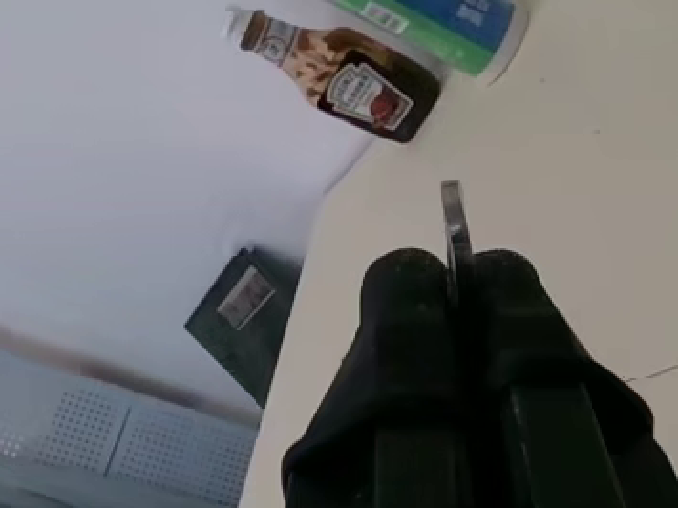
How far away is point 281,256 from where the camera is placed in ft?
3.616

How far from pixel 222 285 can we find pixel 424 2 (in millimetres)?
743

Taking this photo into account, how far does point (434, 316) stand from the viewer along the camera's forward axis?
0.262 feet

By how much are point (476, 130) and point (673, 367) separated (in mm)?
308

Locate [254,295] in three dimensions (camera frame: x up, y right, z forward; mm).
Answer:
(-62, -127, 1155)

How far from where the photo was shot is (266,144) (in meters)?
0.881

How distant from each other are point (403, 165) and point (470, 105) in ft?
0.373

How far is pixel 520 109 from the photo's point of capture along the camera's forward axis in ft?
1.626

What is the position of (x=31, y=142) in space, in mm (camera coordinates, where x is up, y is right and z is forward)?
(146, -401, 991)

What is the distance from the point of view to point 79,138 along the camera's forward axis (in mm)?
962

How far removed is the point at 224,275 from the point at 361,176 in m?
0.419

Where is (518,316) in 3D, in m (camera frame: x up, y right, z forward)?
(-0.006, 0.018, 0.077)

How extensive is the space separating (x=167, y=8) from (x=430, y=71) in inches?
10.78

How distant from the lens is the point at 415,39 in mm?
538

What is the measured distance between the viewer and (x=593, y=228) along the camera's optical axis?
0.364 metres

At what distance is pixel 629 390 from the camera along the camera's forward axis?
68 millimetres

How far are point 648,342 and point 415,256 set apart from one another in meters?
0.236

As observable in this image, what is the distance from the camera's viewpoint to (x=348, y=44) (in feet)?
2.128
